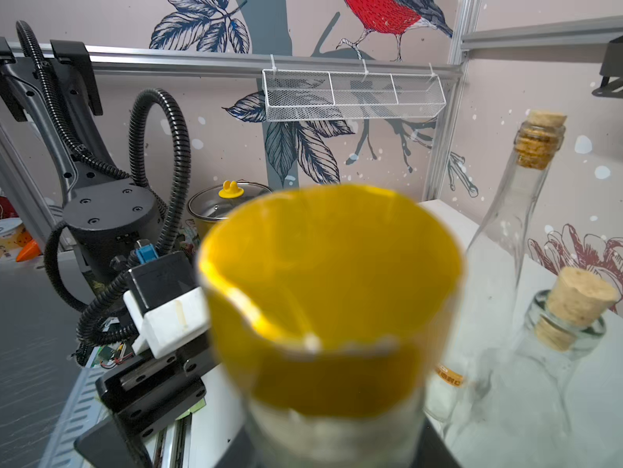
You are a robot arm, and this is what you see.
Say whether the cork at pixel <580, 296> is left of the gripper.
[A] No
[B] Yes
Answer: A
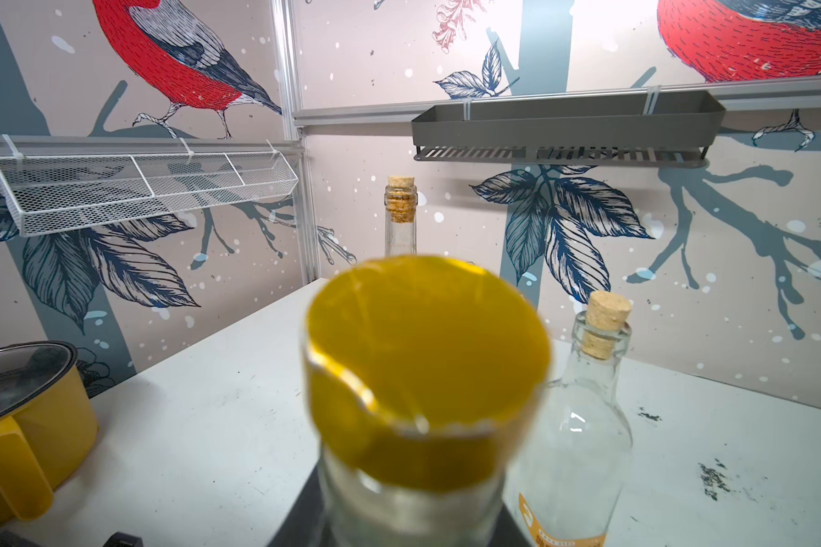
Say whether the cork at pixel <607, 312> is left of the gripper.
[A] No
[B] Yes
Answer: A
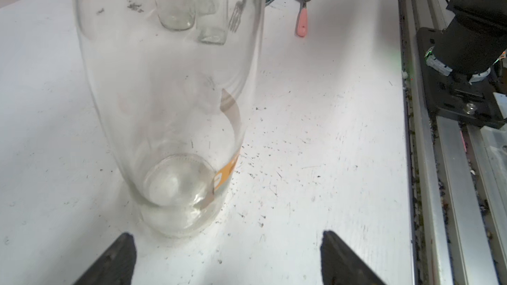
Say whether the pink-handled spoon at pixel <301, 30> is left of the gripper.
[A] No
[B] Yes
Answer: A
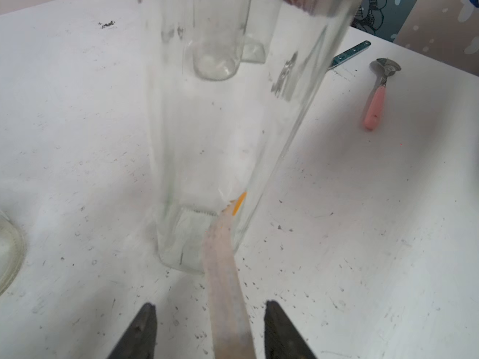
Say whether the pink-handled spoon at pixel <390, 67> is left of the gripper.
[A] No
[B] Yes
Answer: A
